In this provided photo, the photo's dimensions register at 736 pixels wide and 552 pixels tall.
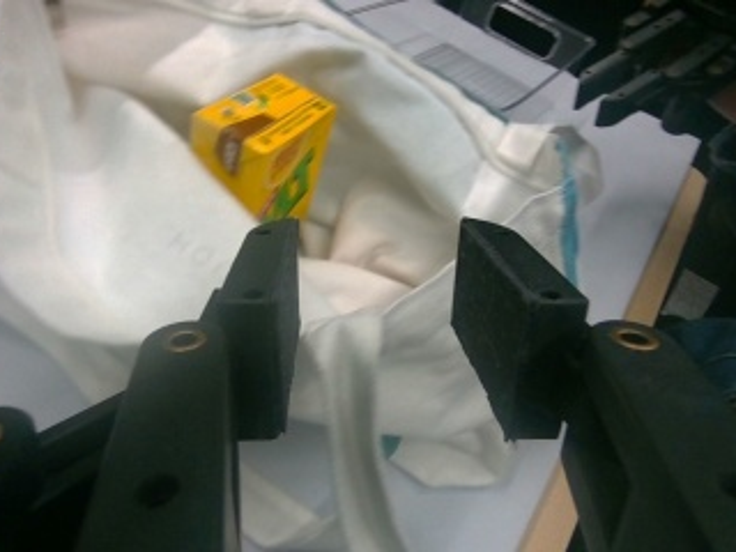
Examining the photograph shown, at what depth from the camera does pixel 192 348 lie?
0.070 metres

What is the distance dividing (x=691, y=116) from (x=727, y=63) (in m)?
0.048

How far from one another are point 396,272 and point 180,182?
0.436 ft

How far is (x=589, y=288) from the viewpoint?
0.391m

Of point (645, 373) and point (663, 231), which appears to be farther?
point (663, 231)

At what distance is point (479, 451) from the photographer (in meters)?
0.252

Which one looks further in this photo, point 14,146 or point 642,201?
point 642,201

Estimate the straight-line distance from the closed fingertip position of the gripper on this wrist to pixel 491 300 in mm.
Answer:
28

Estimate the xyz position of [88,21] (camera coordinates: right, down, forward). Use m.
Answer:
(-0.133, -0.121, 0.230)

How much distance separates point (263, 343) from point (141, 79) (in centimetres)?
21.4

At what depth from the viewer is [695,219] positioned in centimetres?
52.5

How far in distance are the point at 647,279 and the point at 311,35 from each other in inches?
13.18

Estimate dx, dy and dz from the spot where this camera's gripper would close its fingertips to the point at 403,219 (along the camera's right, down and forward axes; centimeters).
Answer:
(2.0, -2.8, 18.1)

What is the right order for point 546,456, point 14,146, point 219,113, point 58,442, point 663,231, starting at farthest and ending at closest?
1. point 663,231
2. point 546,456
3. point 219,113
4. point 14,146
5. point 58,442

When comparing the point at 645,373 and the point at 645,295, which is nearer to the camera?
the point at 645,373

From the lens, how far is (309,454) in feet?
0.796

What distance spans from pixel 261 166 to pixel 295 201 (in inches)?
2.15

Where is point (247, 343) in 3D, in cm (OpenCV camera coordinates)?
(-2.0, 1.1, 8.1)

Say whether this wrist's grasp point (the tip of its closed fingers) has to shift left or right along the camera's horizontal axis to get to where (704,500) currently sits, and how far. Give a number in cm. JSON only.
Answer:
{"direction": "right", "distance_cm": 3.3}

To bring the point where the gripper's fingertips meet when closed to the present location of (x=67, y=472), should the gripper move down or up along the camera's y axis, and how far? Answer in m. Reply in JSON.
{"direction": "down", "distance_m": 0.029}

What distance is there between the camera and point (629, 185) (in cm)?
51.9

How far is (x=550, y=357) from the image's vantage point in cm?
8.2

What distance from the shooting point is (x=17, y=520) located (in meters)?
0.051

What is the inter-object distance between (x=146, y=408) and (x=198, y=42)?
0.793ft

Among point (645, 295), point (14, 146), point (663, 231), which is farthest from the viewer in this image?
point (663, 231)

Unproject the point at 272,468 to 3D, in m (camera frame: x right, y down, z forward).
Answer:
(-0.045, 0.091, 0.233)

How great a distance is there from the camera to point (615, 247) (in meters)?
0.437
